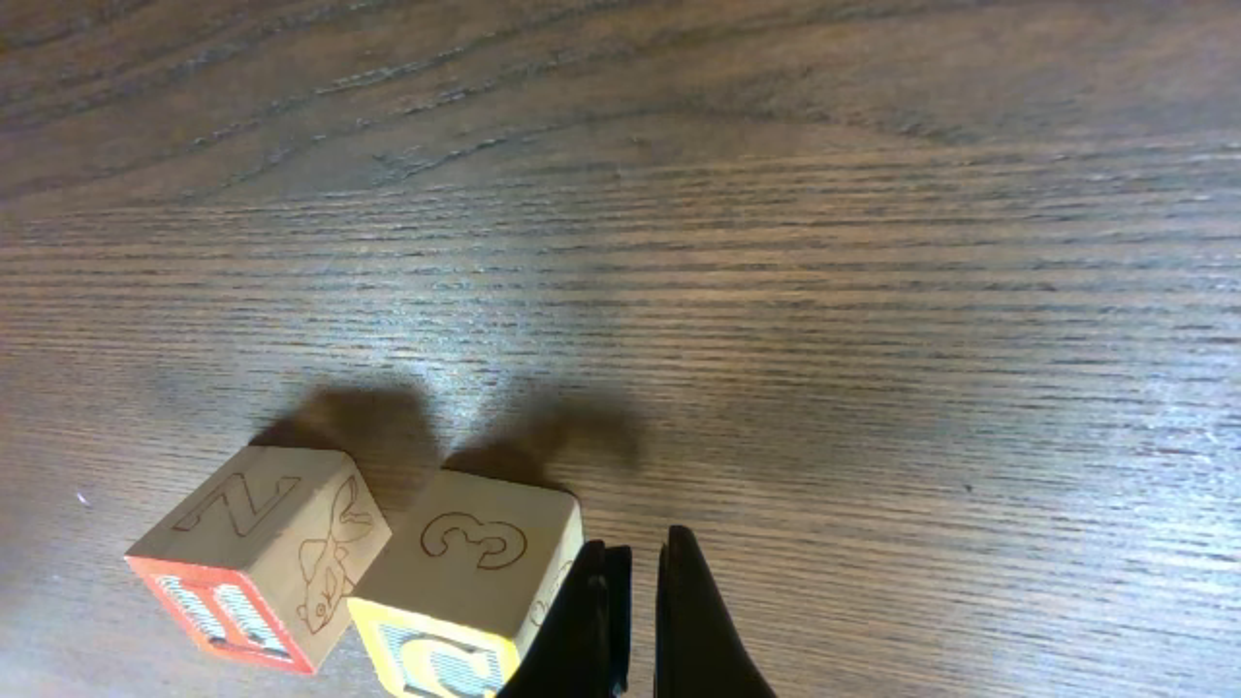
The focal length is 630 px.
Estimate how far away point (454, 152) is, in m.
0.085
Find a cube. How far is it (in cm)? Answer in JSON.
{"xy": [253, 561], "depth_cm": 10.6}
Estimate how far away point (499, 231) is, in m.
0.090
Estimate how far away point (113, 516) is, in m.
0.176
